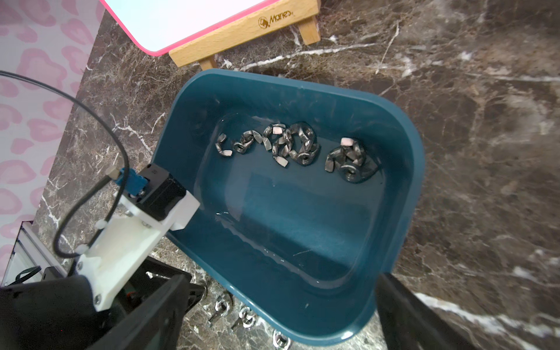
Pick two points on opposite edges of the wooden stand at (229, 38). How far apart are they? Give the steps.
Physical span ≈ 18.5 cm
Edge pixels: (169, 53), (315, 17)
Apparent span = √((315 − 169)² + (53 − 17)²) = 150 px
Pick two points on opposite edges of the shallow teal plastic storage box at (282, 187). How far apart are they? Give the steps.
Physical span ≈ 16.3 cm
Edge pixels: (242, 300), (319, 84)
Apparent span = √((319 − 242)² + (300 − 84)²) = 229 px
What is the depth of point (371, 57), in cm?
20.5
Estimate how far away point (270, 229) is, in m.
0.22
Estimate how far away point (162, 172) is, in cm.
15.8
